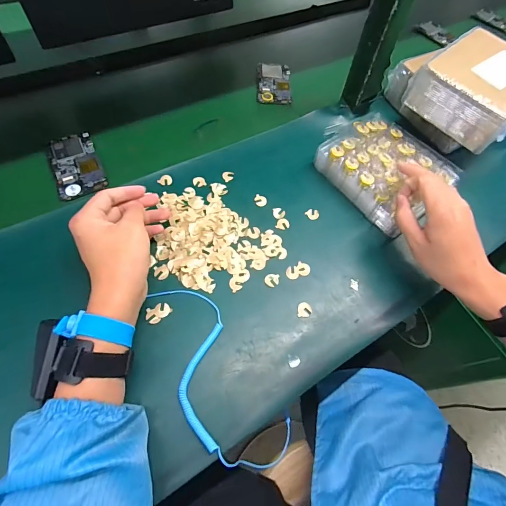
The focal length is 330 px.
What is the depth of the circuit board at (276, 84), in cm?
65.9
